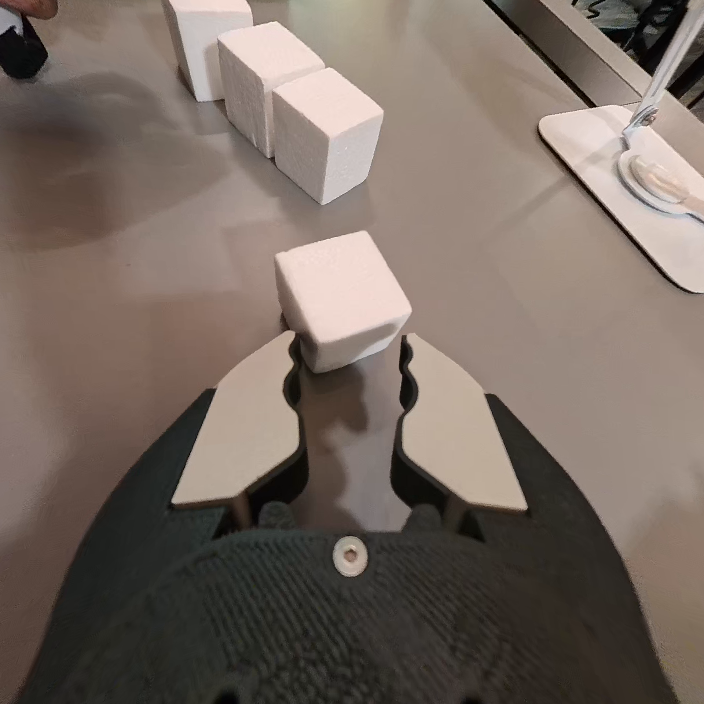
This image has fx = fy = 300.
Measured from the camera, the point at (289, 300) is 140 millimetres away.
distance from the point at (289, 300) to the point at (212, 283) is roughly 66 millimetres
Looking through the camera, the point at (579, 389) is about 196 millimetres away.
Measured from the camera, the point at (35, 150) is 184 millimetres away.
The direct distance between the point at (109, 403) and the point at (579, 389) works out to 273 millimetres.
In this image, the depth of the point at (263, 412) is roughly 85 millimetres.
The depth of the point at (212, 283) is 175 millimetres.
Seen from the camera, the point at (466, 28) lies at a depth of 356 millimetres.
